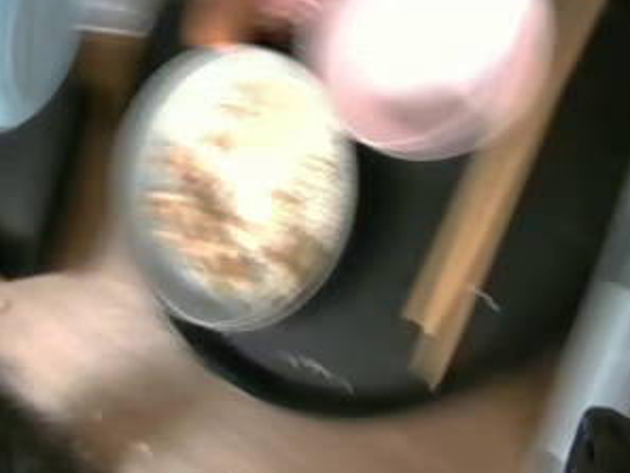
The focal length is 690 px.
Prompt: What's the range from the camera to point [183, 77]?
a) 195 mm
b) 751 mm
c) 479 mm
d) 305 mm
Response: c

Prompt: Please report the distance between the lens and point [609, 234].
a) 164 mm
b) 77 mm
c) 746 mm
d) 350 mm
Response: d

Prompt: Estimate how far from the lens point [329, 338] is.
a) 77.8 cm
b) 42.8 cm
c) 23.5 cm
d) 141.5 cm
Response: b

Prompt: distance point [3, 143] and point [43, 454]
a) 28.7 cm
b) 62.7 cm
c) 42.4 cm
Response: a

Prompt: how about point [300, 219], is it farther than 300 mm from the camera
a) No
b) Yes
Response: b

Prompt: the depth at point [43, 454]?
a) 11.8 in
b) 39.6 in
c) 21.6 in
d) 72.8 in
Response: c

